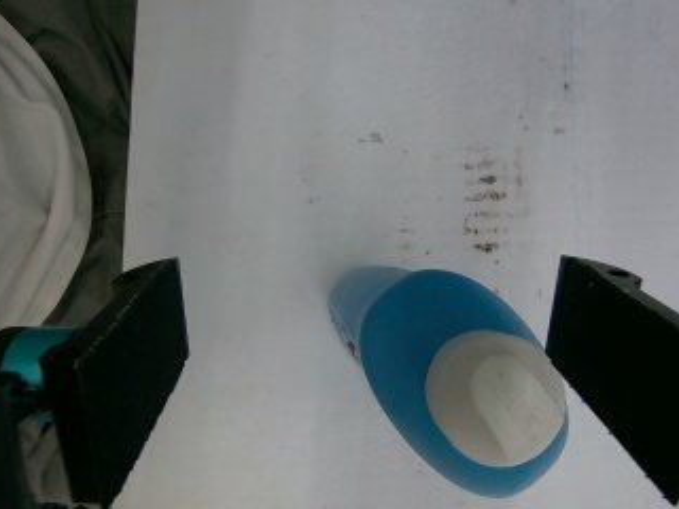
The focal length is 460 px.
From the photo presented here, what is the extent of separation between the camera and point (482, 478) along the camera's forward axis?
5.11 inches

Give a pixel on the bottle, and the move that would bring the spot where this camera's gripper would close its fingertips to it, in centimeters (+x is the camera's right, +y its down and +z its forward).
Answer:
(448, 372), offset (2.4, 2.3, 0.3)

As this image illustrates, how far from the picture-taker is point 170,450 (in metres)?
0.29

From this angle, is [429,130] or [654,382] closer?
[654,382]

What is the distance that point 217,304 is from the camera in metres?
0.30

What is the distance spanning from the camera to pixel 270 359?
300mm

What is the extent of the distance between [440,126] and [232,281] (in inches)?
6.87

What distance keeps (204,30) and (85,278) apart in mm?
195

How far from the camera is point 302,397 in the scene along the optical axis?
30.0 centimetres

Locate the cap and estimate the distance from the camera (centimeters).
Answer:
(501,393), 10.8 centimeters

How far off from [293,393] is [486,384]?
8.30 inches

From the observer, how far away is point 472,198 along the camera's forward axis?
0.32 m

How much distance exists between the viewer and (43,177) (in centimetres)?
30.9

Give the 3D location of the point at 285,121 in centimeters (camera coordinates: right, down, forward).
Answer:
(-3.7, -8.9, 30.9)

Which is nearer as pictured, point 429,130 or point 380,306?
point 380,306

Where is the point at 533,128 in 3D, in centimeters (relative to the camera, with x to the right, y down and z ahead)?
(13.3, -8.7, 32.1)

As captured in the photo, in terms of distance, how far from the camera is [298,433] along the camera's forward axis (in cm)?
29.8

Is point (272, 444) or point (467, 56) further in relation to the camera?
point (467, 56)

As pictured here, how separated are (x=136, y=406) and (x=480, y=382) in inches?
2.92
